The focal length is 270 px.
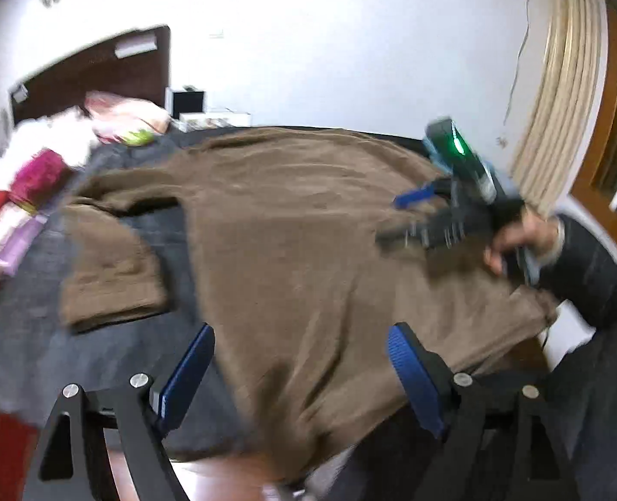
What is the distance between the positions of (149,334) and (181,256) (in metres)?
0.103

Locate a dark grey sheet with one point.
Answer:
(47, 340)

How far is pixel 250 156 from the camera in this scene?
46.6 cm

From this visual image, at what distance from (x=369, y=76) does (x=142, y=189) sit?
1.147 meters

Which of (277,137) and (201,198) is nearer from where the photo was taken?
(201,198)

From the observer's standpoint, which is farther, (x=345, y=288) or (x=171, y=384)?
(x=345, y=288)

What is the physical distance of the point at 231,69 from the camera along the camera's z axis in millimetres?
1013

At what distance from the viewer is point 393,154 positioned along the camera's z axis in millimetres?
543

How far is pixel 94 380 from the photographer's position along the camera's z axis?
0.145 meters

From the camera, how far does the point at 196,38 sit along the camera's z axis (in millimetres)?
885

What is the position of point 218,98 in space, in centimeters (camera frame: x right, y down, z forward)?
(-43.9, -75.7, 110.6)

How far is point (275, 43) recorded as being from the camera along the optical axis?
3.077 ft

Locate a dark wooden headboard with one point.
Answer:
[103, 73]

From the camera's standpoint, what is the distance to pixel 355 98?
3.644ft

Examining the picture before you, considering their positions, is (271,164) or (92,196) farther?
(271,164)

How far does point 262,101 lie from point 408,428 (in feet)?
4.354

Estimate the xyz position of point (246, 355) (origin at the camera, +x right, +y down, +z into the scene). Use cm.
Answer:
(-4.9, 8.2, 19.4)

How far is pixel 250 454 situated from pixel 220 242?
0.703 ft

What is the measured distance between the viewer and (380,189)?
1.435 ft
